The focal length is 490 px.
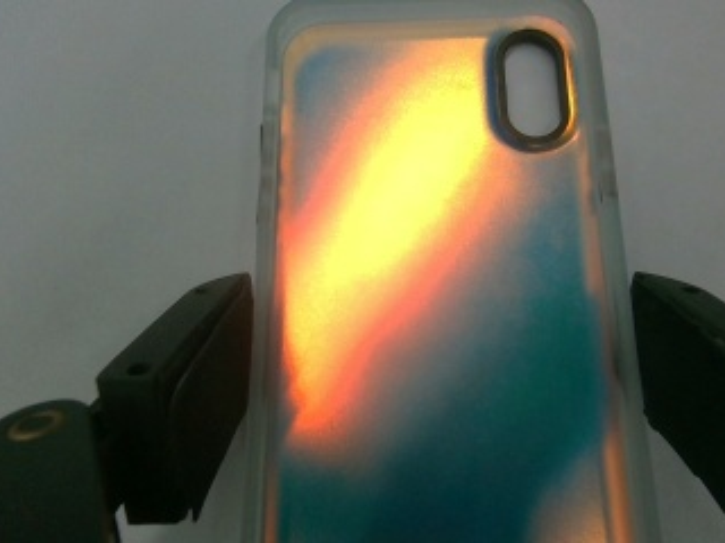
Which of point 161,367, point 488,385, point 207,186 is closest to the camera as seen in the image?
point 161,367

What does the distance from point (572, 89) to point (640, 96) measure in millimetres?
29

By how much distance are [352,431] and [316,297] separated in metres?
0.03

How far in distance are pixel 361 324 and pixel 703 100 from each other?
0.330 feet

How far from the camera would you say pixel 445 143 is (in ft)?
0.32

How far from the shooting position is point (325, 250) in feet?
0.31

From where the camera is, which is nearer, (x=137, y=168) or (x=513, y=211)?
(x=513, y=211)

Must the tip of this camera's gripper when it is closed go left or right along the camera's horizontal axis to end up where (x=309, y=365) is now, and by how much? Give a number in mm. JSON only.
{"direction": "left", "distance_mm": 26}

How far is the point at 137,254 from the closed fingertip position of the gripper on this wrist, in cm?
6.8

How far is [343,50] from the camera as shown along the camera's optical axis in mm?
101

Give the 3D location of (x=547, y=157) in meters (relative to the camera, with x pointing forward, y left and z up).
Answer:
(0.093, -0.036, 0.022)

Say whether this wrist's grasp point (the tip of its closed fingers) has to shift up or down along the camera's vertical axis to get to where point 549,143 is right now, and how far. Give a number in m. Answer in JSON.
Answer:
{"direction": "up", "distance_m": 0.033}

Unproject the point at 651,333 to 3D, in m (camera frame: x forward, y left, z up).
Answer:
(0.080, -0.049, -0.010)

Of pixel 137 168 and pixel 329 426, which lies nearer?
pixel 329 426

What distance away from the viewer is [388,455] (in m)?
0.08

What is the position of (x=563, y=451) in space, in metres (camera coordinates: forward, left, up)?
(0.082, -0.035, -0.031)

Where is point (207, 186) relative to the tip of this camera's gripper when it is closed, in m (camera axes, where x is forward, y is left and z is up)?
(0.003, 0.052, 0.027)

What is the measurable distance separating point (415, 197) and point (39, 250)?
0.09m

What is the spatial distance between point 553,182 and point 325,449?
0.07 metres

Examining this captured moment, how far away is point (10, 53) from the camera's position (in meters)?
0.13

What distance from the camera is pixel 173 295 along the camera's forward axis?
0.11m

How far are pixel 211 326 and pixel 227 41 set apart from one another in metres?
0.08

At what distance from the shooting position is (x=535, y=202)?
9.2 cm

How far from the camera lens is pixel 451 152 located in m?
0.10

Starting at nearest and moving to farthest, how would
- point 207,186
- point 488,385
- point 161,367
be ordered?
point 161,367 < point 488,385 < point 207,186

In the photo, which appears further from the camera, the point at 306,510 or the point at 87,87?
the point at 87,87

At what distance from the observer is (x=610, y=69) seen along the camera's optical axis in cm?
11.7
